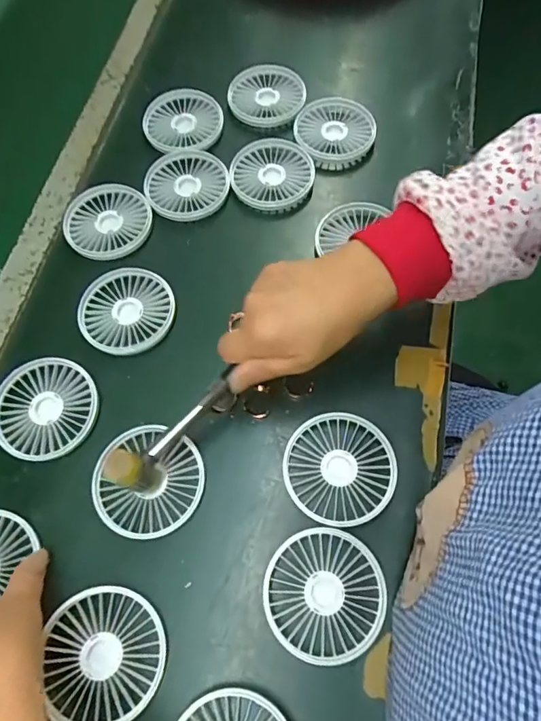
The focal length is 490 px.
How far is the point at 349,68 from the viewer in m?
0.561

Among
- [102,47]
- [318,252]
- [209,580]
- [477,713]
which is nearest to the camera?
[477,713]

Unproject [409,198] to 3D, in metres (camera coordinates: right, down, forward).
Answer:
(0.098, -0.114, 0.342)

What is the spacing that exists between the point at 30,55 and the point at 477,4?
698mm

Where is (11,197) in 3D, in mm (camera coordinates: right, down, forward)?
(-554, -350, 1044)

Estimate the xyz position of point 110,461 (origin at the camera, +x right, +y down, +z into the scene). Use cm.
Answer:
(-11.1, 7.0, 33.9)

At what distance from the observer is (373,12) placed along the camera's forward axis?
61.2cm

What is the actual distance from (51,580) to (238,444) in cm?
17.1

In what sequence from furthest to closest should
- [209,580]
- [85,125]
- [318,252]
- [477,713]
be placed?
[85,125] → [318,252] → [209,580] → [477,713]

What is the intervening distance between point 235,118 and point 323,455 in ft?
1.269

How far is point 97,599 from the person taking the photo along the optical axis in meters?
0.359

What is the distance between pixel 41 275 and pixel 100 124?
0.194 m

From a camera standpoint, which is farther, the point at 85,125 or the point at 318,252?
the point at 85,125

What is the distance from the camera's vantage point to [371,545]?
14.70 inches

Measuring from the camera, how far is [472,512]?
26.1 centimetres

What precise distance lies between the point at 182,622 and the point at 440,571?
0.202 meters

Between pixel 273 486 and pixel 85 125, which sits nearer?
pixel 273 486

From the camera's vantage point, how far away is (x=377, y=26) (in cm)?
57.2

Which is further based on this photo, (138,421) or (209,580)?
(138,421)

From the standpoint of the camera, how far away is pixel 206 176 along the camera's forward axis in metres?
0.507

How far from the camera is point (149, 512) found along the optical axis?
38.6cm

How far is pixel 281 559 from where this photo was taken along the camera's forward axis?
0.365 meters

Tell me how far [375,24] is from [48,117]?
65.4 centimetres
